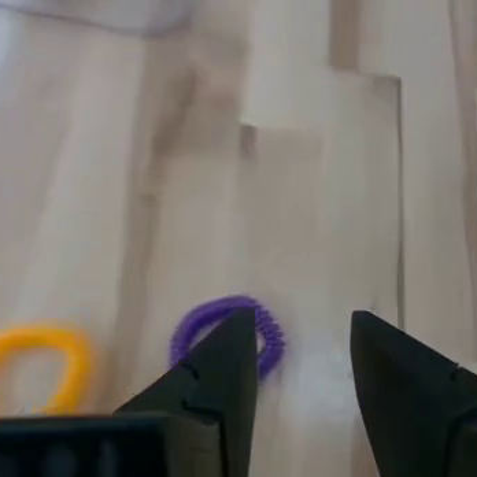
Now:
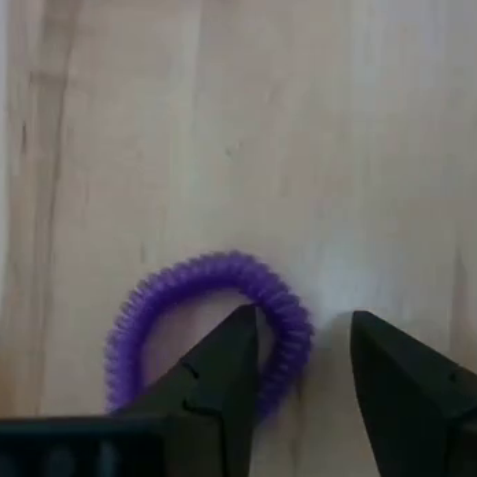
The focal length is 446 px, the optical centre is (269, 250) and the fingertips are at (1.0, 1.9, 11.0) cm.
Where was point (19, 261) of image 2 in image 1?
[128, 292]
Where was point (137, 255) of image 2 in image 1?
[192, 293]
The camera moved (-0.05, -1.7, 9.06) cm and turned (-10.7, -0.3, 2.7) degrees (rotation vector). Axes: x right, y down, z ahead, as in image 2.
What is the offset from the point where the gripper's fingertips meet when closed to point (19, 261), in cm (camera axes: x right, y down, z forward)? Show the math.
In image 1: (128, 292)
Lens distortion: small
Corrected for the turn = (128, 292) rotated by (10.7, 0.3, -2.7) degrees = (131, 215)
Shift in x = 131 - 19 = 112 px
Pixels from centre = 131 - 269 = -138 px
Depth = (focal length * move right - pixels from centre * move ahead) / shift = (446 * (-0.05) - (-138) * 9.06) / 112 = (-22.3 - (-1250.28)) / 112 = 1227.98 / 112 = 11.0 cm
Right of the camera = (x - centre x) * depth / focal length = (19 - 269) * 11.0 / 446 = -6.2 cm
Down from the camera = (y - centre y) * depth / focal length = (261 - 250) * 11.0 / 446 = 0.3 cm
Offset = (right, down, depth) - fingertips = (-6.2, 0.3, 11.0) - (1.0, 1.9, 11.0) = (-7.2, -1.6, 0.0) cm
Would the fingertips close on that exact spot? no
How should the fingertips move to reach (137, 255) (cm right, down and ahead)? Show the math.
In image 1: (192, 293)
Lens distortion: small
Corrected for the turn = (192, 293) rotated by (10.7, 0.3, -2.7) degrees = (195, 213)
Shift in x = 195 - 137 = 58 px
Pixels from centre = 195 - 269 = -74 px
Depth = (focal length * move right - pixels from centre * move ahead) / shift = (446 * (-0.05) - (-74) * 9.06) / 58 = (-22.3 - (-670.44)) / 58 = 648.14 / 58 = 11.2 cm
Right of the camera = (x - centre x) * depth / focal length = (137 - 269) * 11.2 / 446 = -3.3 cm
Down from the camera = (y - centre y) * depth / focal length = (255 - 250) * 11.2 / 446 = 0.1 cm
Offset = (right, down, depth) - fingertips = (-3.3, 0.1, 11.2) - (1.0, 1.9, 11.0) = (-4.3, -1.8, 0.2) cm
Would the fingertips close on that exact spot? maybe
